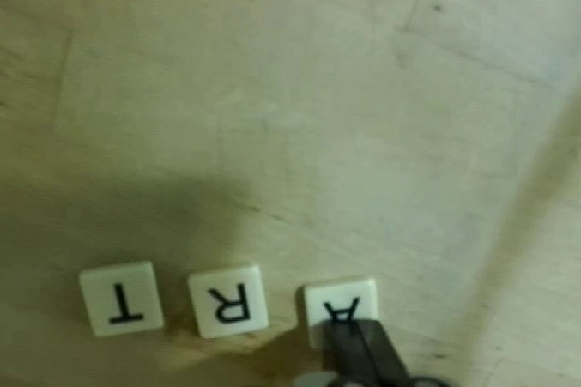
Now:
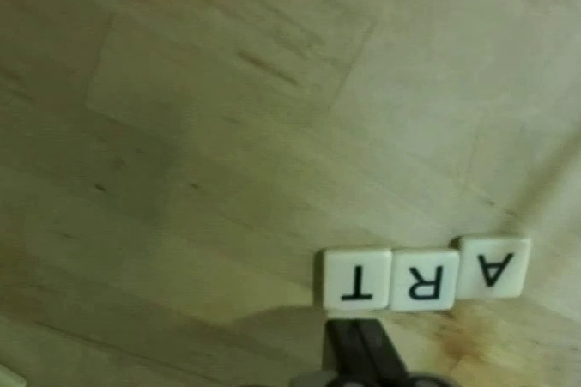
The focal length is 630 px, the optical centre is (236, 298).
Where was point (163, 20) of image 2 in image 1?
out of view
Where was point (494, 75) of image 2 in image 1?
[217, 73]
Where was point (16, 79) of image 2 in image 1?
out of view
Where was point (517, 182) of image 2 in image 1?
[276, 184]
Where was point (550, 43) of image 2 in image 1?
[266, 32]
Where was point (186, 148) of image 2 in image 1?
out of view
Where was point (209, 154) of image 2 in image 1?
out of view
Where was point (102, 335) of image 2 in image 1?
out of view
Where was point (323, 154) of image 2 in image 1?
[58, 177]
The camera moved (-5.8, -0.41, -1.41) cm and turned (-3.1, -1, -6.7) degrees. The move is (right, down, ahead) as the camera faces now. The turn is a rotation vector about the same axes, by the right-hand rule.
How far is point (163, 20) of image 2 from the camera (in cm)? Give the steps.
Match in image 1: out of view, so can't triangulate
Depth by eye ≈ 14.6 cm
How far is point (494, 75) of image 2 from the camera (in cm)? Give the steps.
Match in image 1: (217, 73)
Lens distortion: small
With the camera's turn undone = (217, 73) rotated by (3.1, 1, 6.7) degrees = (257, 34)
Shift in x = 257 - 494 = -237 px
Pixels from centre = 257 - 236 = 21 px
Depth = (focal length · move right - pixels from centre · move ahead) / shift = (630 · (-5.8) - 21 · (-1.41)) / (-237) = (-3654 - (-29.61)) / (-237) = -3624.39 / (-237) = 15.3 cm
